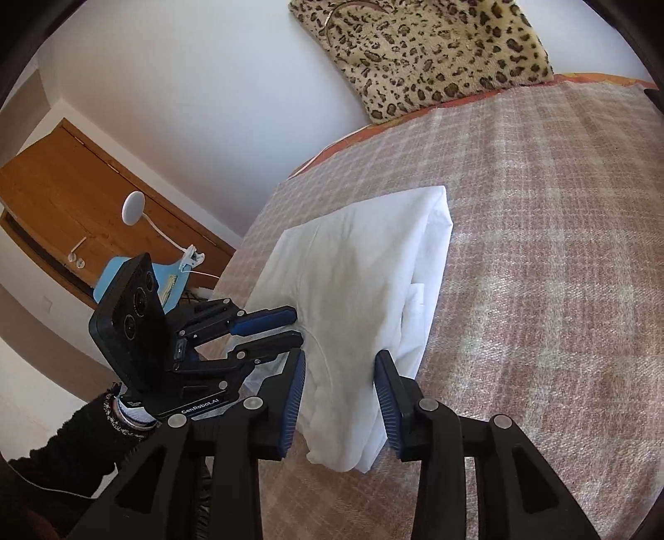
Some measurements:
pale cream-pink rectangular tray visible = NO.
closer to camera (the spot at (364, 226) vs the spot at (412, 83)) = The spot at (364, 226).
